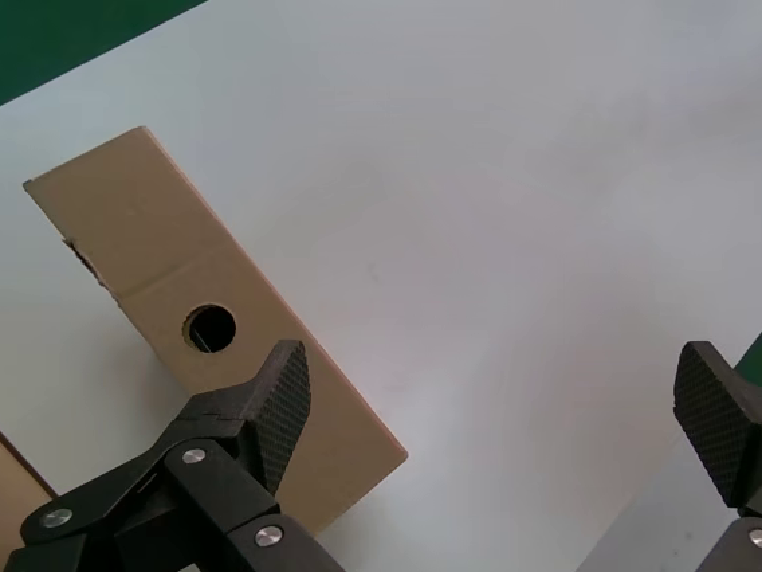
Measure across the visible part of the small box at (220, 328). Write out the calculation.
Real size ≈ 17.7 cm
Opposite edges: (81, 155), (357, 498)
Size in pixels = √((357 - 81)² + (498 - 155)²) = 440 px
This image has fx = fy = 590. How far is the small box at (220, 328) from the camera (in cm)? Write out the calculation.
Distance from the camera = focal length × real size / size in pixels = 590 × 17.7 / 440 = 23.7 cm
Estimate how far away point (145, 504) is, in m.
0.10
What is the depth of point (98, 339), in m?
0.44
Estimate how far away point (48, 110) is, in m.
0.45
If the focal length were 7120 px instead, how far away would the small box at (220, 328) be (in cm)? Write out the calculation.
Distance from the camera = focal length × real size / size in pixels = 7120 × 17.7 / 440 = 286.4 cm
